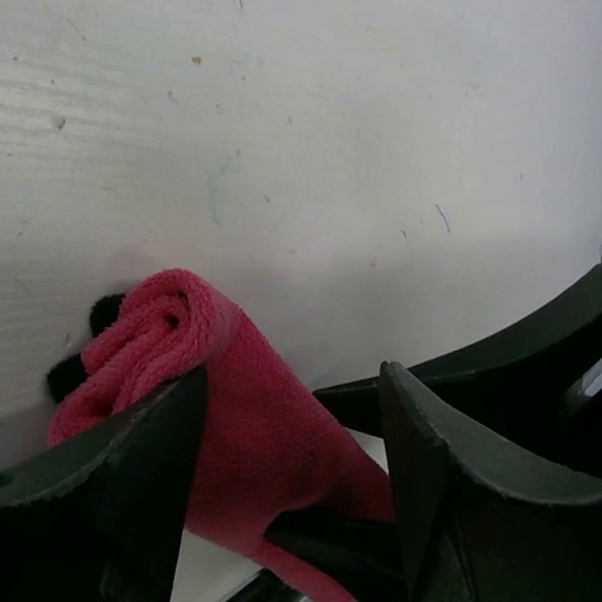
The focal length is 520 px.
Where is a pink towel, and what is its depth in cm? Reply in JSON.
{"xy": [275, 455], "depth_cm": 15.8}
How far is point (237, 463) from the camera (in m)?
0.153
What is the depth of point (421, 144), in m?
0.275
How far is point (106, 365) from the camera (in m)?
0.131
